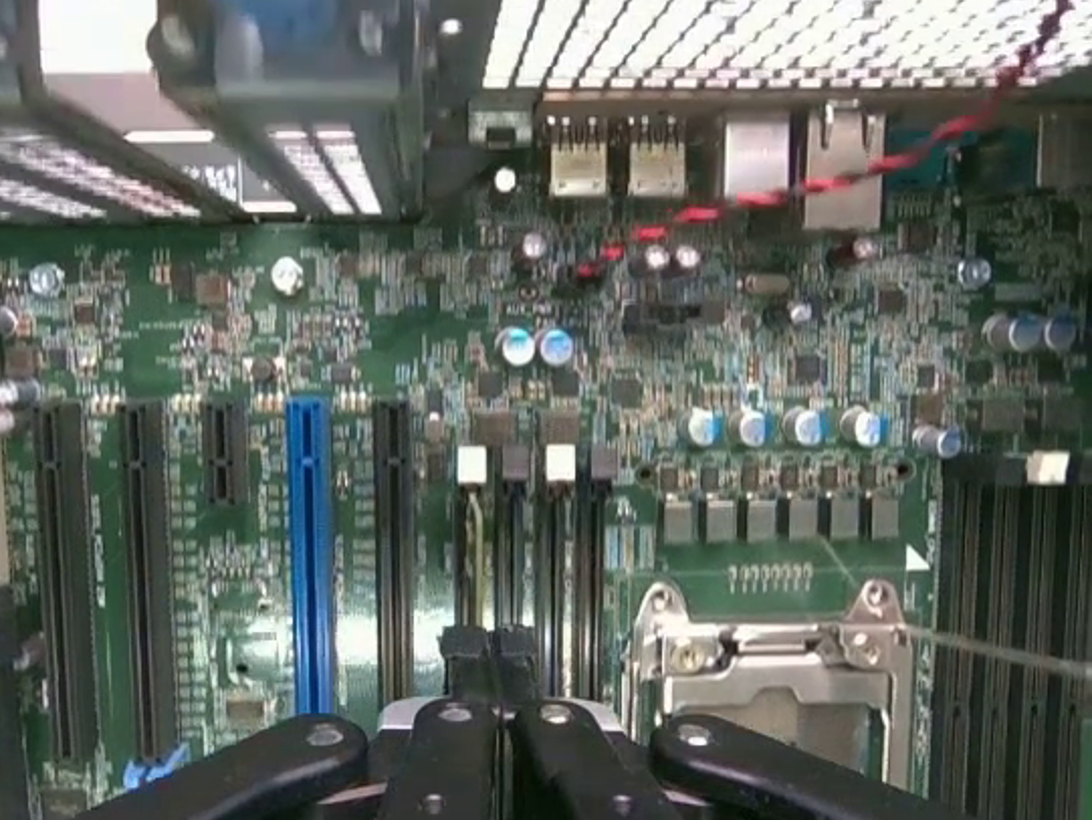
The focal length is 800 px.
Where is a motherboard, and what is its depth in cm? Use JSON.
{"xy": [206, 293], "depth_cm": 19.3}
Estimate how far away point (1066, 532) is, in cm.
20.2
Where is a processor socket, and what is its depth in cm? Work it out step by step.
Pixel: (770, 665)
Edges: (624, 666), (912, 685)
Apparent size = √((912 − 624)² + (685 − 666)²) = 289 px
Physical size ≈ 7.6 cm
Distance = focal length × physical size / apparent size = 800 × 7.6 / 289 = 21.0 cm
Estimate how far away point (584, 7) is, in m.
0.114
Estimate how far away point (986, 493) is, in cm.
19.9
